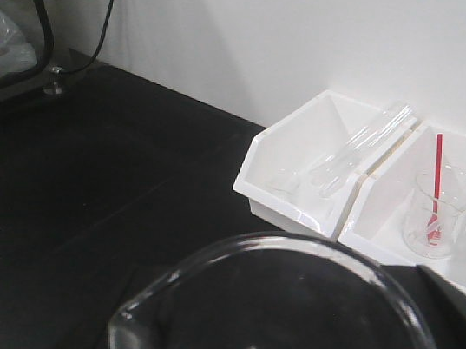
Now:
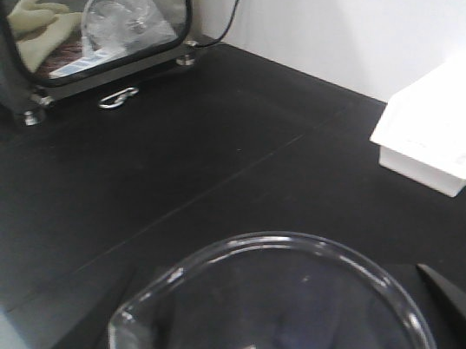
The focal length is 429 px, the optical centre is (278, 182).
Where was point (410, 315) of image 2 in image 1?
on the gripper
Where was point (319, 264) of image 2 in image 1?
moved
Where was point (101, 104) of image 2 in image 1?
out of view
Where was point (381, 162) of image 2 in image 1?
[252, 211]
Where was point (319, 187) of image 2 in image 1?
[174, 248]
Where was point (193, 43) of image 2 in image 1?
[58, 70]
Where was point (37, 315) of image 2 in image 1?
out of view
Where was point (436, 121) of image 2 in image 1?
[321, 156]
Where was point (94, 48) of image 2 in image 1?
out of view
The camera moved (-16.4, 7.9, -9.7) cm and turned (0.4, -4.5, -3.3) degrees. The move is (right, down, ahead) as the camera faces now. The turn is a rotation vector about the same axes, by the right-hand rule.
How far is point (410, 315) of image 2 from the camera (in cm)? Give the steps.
Match in image 1: it moves with the camera, so can't triangulate
Estimated depth ≈ 9.4 cm
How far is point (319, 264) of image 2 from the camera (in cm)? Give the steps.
Match in image 1: it moved, so can't triangulate
Estimated depth ≈ 10.7 cm
